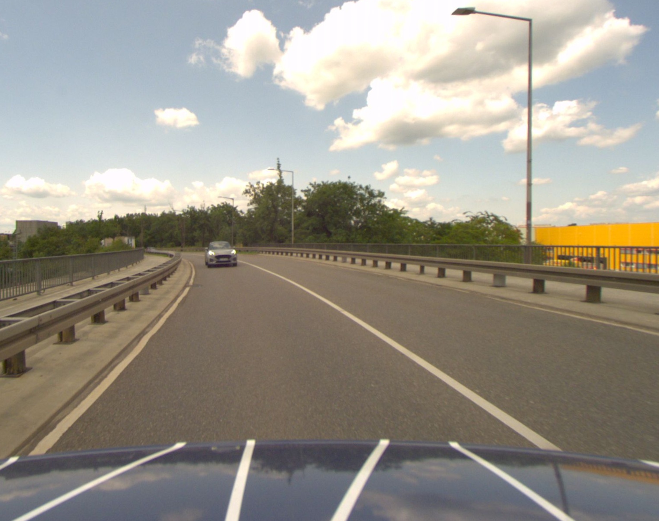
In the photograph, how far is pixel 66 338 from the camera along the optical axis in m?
4.46

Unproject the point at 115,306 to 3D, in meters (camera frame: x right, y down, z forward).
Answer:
(-3.76, 0.82, 6.40)

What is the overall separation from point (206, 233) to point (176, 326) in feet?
237

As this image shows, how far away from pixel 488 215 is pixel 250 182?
99.0 feet

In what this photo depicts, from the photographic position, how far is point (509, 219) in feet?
176

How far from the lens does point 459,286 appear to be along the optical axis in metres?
12.6

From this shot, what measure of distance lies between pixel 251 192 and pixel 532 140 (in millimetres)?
40941

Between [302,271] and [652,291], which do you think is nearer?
[652,291]

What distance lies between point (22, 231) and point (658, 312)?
37.8m

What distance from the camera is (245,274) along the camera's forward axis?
18.7 metres

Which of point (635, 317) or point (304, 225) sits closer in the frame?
point (635, 317)

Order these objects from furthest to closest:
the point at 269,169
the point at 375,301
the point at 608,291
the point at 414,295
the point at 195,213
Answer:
the point at 195,213 → the point at 269,169 → the point at 414,295 → the point at 375,301 → the point at 608,291

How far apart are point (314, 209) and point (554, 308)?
41.1 meters

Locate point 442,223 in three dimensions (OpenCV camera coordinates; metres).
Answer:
(13.15, -4.56, 51.49)

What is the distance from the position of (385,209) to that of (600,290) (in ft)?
119

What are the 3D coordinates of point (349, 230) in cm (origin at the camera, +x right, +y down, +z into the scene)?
(196, -331, 4500)

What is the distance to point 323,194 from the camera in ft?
140

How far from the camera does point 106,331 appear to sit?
21.0ft

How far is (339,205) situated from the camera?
41.7 m

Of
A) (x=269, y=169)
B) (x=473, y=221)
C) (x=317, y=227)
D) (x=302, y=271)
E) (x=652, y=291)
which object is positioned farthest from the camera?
(x=473, y=221)

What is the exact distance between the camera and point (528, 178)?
14.4 metres

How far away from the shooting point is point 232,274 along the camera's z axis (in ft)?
61.2

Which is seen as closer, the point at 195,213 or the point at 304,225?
the point at 304,225
